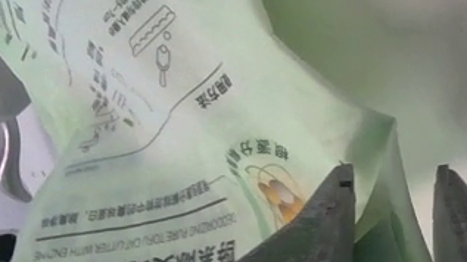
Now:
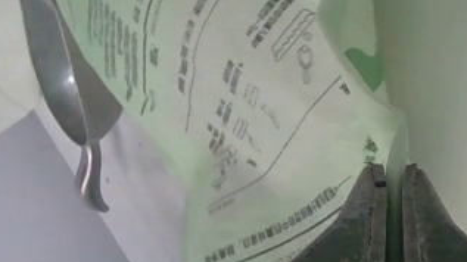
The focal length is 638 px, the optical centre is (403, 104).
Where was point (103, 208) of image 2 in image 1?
[25, 197]
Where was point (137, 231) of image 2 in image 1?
hidden
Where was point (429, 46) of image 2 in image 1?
out of view
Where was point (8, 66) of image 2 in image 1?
out of view
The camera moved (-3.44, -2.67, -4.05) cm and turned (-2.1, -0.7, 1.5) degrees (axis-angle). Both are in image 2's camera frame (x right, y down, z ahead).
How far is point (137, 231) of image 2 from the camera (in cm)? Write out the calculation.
Same point in image 1: hidden, so can't triangulate
Estimated depth ≈ 67.4 cm
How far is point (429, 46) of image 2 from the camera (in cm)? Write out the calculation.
Same point in image 1: out of view, so can't triangulate
Estimated depth ≈ 21.1 cm
